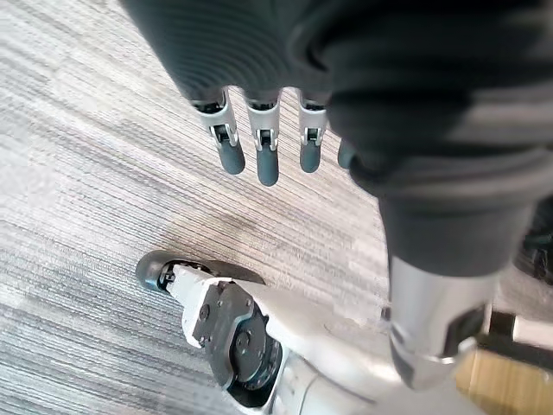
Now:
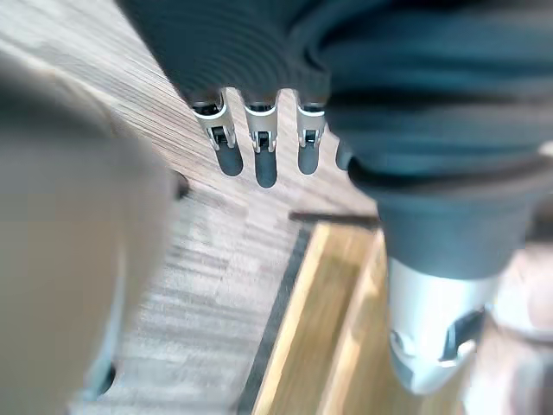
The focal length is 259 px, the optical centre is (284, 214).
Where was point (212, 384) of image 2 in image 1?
out of view
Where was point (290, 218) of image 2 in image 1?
[382, 317]
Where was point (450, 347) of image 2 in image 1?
on the gripper
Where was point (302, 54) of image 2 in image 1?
on the gripper
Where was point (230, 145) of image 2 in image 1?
on the gripper
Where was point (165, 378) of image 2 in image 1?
out of view
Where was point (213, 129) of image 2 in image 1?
on the gripper
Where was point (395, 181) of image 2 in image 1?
on the gripper
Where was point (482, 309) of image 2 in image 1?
on the gripper
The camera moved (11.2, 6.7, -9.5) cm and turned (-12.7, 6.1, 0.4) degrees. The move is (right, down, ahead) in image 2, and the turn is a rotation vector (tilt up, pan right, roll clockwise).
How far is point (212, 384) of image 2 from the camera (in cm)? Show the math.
In image 1: out of view, so can't triangulate
Estimated depth ≈ 55.1 cm
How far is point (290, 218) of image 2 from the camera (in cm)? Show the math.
In image 1: (382, 317)
Lens distortion: small
With the camera's turn undone = (382, 317) rotated by (12.7, -6.1, -0.4) degrees = (347, 252)
Parallax in x = 347 − 290 = 57 px
Pixels from centre = 347 − 284 = 63 px
Depth = (focal length × move right − pixels from centre × move ahead) / parallax = (259 × 11.2 − 63 × (-9.5)) / 57 = (2900.8 − (-598.5)) / 57 = 3499.3 / 57 = 61.4 cm
